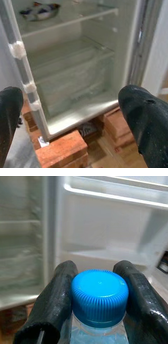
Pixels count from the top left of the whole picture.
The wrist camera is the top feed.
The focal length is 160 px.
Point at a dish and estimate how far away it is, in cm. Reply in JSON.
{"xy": [39, 10], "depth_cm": 56.5}
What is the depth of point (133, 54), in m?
0.605
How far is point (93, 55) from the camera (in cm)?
74.0
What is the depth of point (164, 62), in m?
0.511
